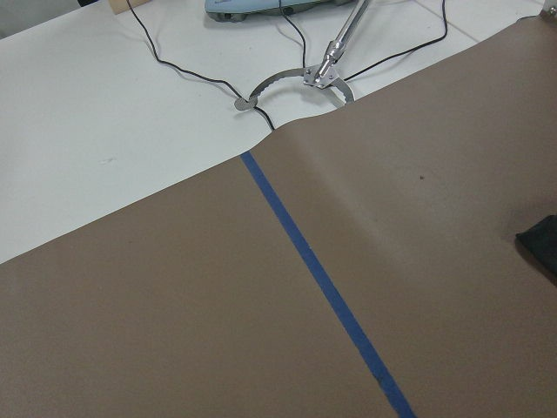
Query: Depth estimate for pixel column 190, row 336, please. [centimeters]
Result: 30.1
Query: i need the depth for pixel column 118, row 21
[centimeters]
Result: 79.8
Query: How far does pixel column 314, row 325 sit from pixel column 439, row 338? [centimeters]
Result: 8.5
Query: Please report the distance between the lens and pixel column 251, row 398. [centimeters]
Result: 27.0
